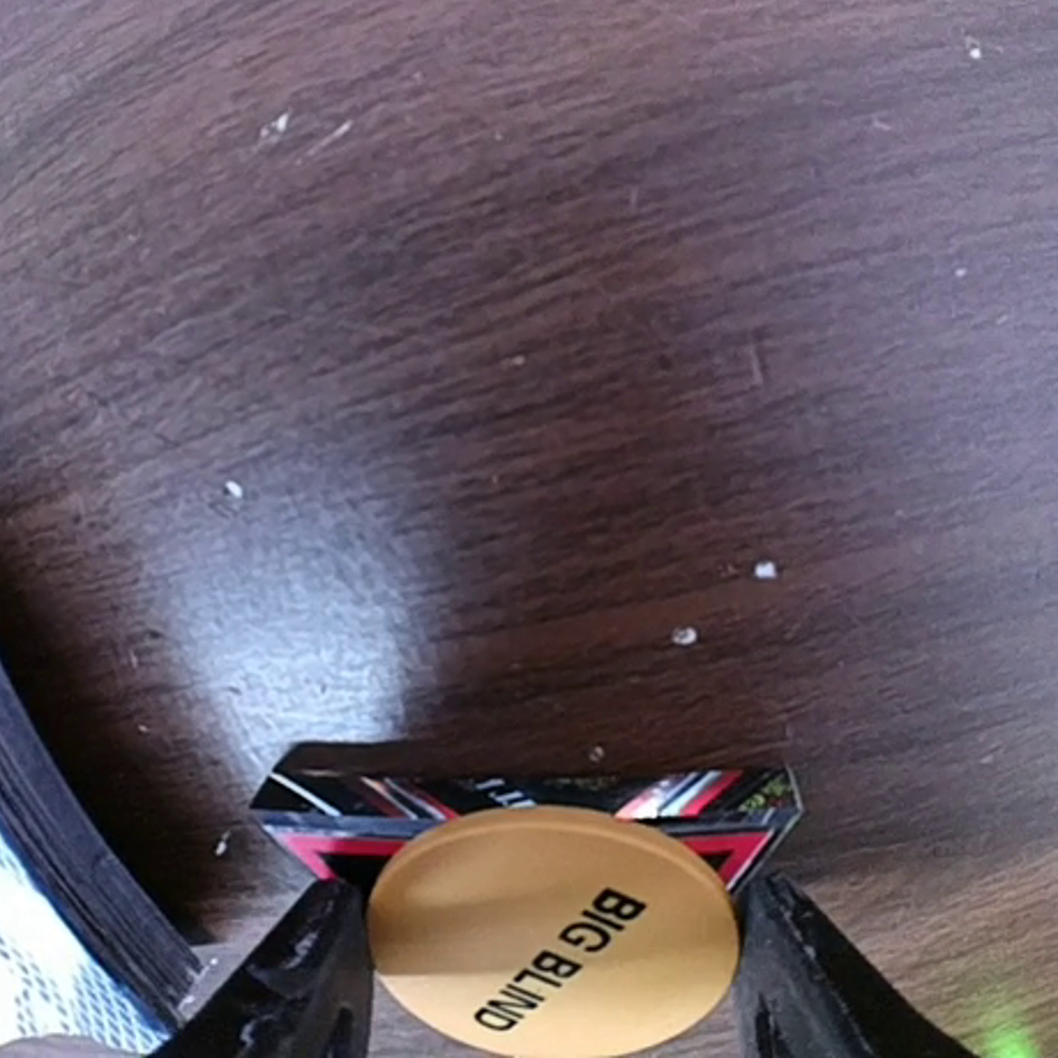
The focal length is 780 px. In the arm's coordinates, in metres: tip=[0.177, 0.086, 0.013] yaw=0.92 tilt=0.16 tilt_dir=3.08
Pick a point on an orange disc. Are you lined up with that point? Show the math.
Orange disc: pixel (545, 932)
Where the gripper would land: (551, 917)
Offset right in the picture ≈ 0.001 m
Offset up in the picture ≈ 0.006 m
Picture right, in the arm's axes = (cos(yaw), sin(yaw)) = (cos(0.92), sin(0.92)) = (0.606, 0.796)
Picture up, in the arm's axes = (-sin(yaw), cos(yaw)) = (-0.796, 0.606)
Move = offset right × picture right + offset up × picture up = 0.001 × (0.606, 0.796) + 0.006 × (-0.796, 0.606) = (-0.004, 0.004) m
Target = tip + move = (0.177, 0.086) + (-0.004, 0.004) = (0.173, 0.090) m
Length of the move = √((-0.004)² + 0.004²) = 0.006 m
Lined up (within 0.02 m)? 0.006 < 0.02, so yes
